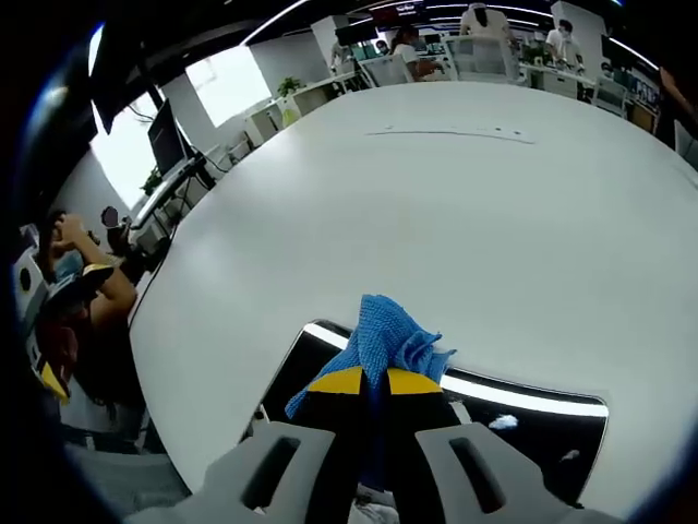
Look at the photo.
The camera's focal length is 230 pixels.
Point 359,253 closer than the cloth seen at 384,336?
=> no
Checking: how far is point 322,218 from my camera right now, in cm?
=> Roughly 25.3 cm.
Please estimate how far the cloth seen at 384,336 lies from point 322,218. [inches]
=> Approximately 7.1 in.
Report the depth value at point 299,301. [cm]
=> Point 299,301 sits about 18.8 cm away.
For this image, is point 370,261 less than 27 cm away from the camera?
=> yes
